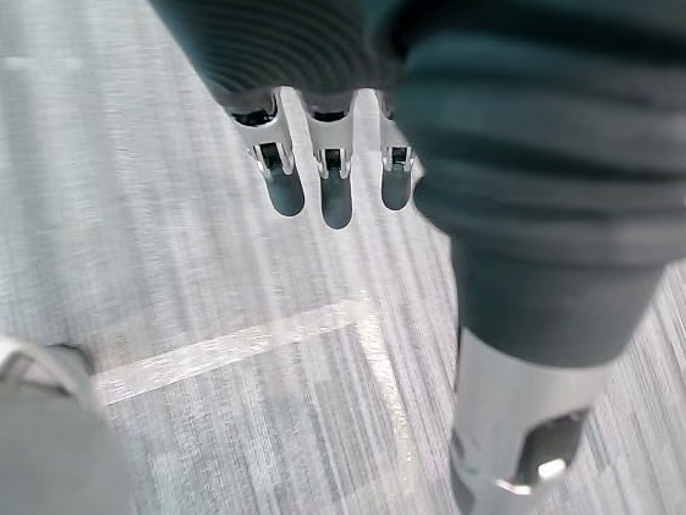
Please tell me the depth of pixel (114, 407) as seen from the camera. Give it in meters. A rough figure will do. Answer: Somewhere near 0.46 m.
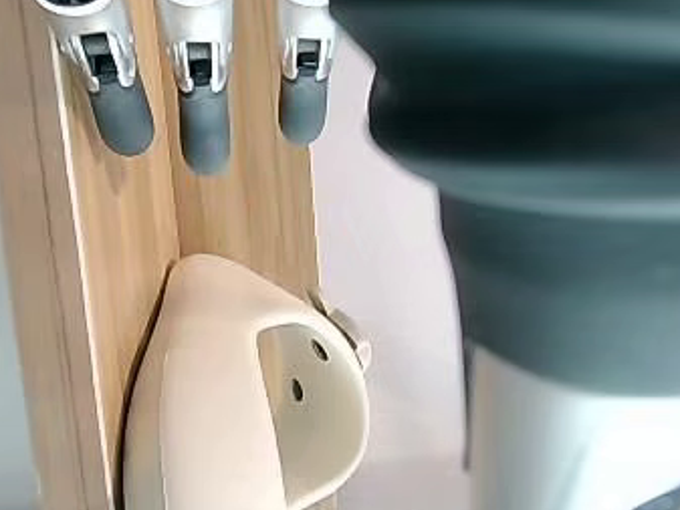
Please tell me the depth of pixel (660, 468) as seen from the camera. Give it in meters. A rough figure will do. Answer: Somewhere near 0.07 m.
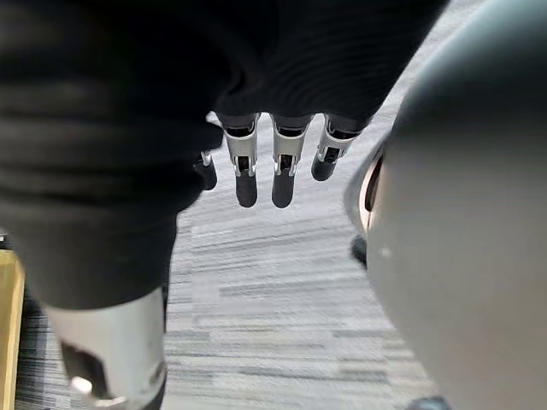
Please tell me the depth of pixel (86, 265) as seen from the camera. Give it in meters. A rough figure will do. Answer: Somewhere near 0.05 m.
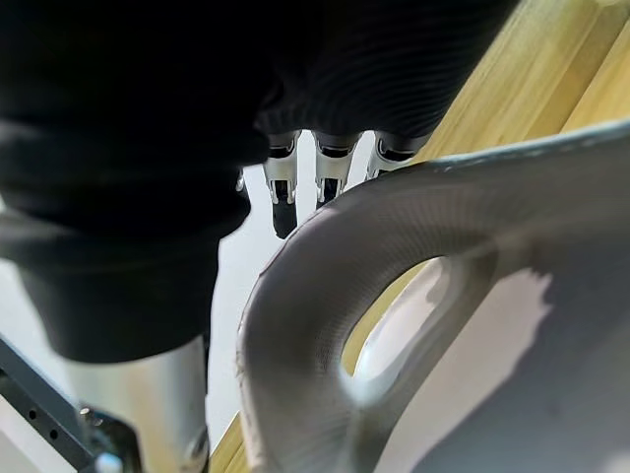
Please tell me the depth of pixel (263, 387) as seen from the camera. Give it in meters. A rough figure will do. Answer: Somewhere near 0.10 m.
